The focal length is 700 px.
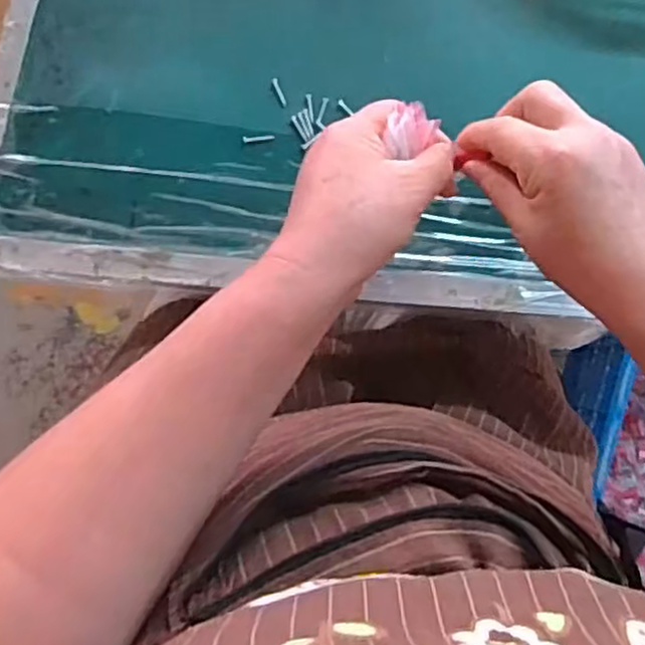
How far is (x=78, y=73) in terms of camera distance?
0.515 m

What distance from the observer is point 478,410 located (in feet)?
1.698

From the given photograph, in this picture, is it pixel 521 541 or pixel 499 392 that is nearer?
pixel 521 541

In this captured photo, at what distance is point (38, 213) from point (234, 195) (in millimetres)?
133

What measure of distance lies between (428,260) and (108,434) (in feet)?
0.787

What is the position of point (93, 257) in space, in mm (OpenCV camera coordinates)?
(-150, -50, 501)

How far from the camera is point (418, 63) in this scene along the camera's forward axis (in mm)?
494

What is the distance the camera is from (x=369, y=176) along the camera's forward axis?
1.091ft

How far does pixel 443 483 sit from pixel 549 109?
0.627 feet

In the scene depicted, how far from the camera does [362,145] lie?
0.350 m

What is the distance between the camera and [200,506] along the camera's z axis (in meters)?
0.337

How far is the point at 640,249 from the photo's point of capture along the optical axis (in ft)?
1.015

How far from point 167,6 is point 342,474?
0.371 m

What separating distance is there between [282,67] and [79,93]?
0.146 meters

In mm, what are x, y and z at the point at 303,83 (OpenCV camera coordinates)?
(-13, -175, 493)

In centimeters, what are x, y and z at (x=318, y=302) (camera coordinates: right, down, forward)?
(0.0, -1.2, 32.7)

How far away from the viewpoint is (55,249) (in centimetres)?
50.5

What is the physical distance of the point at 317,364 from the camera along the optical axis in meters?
0.518

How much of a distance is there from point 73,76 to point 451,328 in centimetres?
33.3
